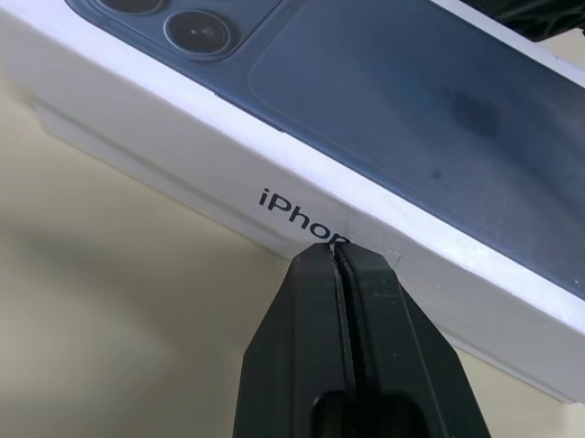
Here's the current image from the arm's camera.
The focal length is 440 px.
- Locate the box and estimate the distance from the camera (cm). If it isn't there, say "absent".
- (74, 128), 11.2cm
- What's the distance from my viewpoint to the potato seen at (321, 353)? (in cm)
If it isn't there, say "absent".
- absent
